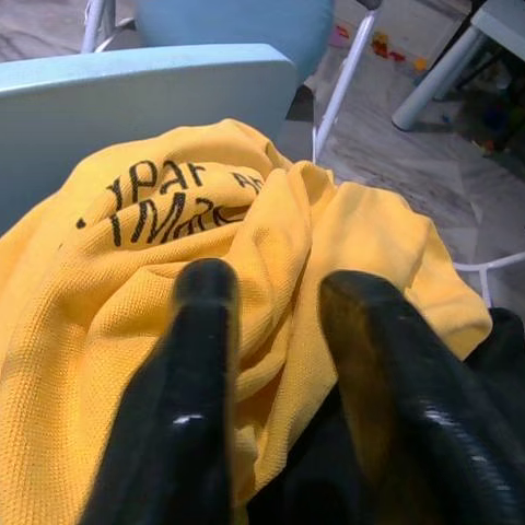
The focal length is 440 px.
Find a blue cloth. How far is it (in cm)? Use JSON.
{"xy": [296, 26], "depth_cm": 66.3}
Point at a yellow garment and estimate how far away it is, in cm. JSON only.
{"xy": [78, 281], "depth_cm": 14.1}
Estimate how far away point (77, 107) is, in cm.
26.8
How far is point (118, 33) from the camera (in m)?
0.738
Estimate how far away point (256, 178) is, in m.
0.221
